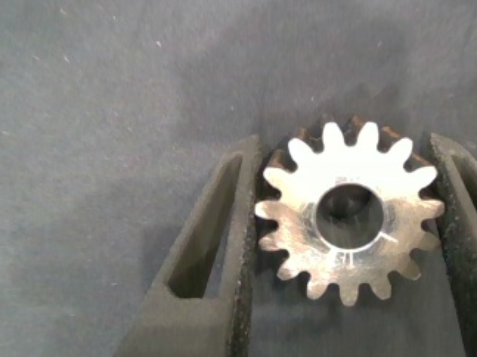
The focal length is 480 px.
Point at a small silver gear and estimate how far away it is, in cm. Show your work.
Pixel: (347, 165)
Endpoints: (336, 124), (361, 283)
Span in the image = sqrt((361 - 336)^2 + (283 - 124)^2) = 161 px
Physical span: about 3.5 cm
Depth = focal length * physical span / span in the image = 480 * 3.5 / 161 = 10.4 cm
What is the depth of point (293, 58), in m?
0.13
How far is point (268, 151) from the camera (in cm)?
13.0
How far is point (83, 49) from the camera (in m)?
0.13
